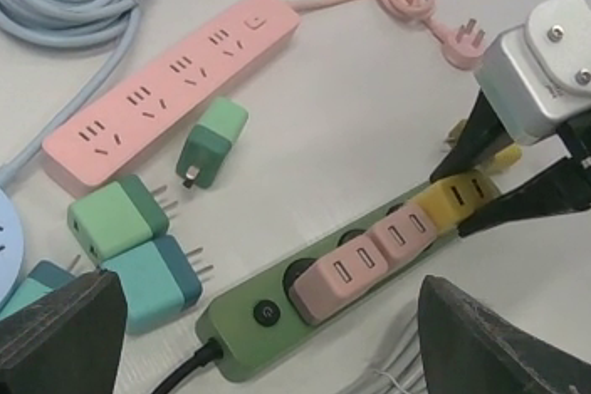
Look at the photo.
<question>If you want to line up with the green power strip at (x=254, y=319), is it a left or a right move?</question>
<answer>Left.</answer>
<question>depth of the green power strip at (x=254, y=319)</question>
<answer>About 14.6 inches.</answer>
